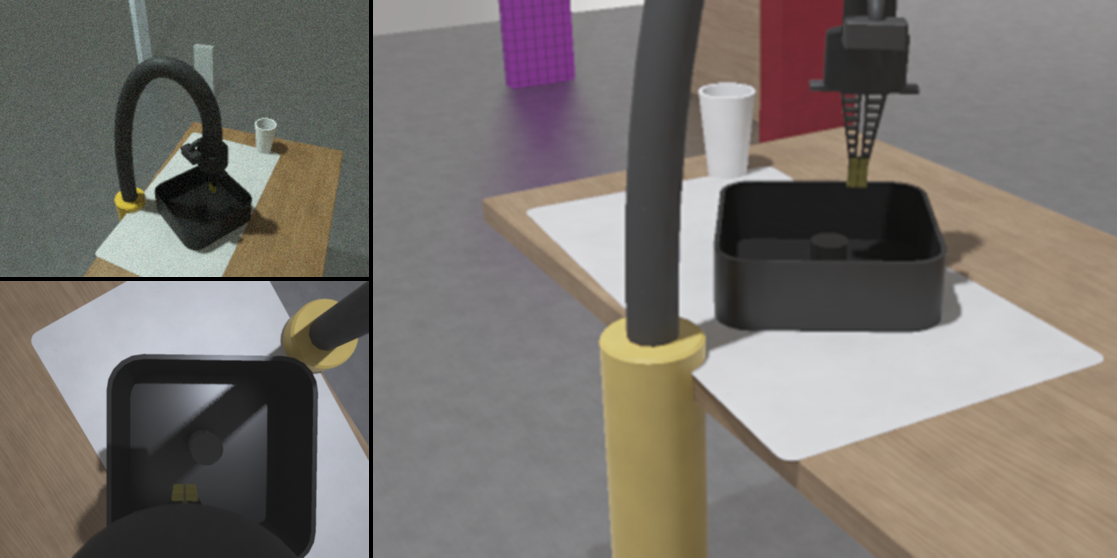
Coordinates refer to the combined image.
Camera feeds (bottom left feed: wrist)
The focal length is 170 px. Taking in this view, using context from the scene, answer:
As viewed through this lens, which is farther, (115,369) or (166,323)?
(166,323)

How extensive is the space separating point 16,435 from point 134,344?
0.201 metres

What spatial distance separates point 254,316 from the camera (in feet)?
0.792

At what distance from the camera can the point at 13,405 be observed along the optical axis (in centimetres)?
23.5

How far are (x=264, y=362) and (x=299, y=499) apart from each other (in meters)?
0.156

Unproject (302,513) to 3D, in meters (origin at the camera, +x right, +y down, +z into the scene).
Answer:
(0.129, 0.102, 0.190)

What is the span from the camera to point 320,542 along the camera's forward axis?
248 mm

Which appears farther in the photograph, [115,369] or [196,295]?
[196,295]

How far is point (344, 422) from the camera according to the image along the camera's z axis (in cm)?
24.6

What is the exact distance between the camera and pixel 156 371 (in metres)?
0.217

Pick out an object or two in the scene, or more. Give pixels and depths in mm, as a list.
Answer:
- bin (231, 408): 239 mm

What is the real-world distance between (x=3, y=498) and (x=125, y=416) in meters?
0.206

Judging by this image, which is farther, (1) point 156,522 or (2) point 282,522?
(2) point 282,522

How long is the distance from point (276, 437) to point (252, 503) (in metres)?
0.098

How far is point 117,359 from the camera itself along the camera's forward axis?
0.779ft

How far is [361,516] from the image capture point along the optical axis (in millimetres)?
249

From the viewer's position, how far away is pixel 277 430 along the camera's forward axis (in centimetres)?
24.0

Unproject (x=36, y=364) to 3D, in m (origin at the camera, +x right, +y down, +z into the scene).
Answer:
(-0.200, -0.073, 0.235)
